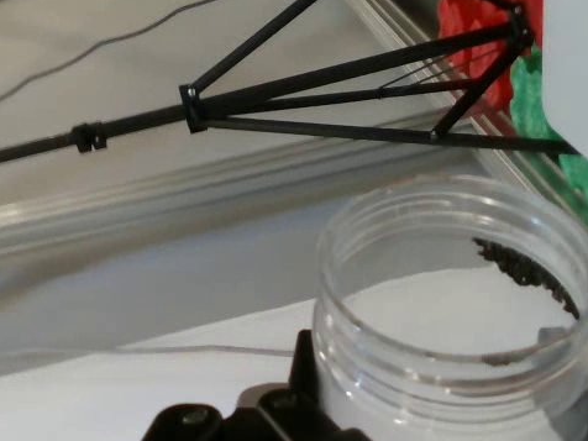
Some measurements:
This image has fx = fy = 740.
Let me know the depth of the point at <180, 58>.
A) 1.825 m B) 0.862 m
A
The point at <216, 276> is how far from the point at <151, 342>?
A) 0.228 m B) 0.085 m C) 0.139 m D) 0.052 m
C
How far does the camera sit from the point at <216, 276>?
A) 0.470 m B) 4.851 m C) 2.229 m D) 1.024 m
D
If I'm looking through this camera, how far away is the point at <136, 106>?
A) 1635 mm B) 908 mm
A
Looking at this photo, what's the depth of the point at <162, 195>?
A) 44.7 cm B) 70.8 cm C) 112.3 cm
C
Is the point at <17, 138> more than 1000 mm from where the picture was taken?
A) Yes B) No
A
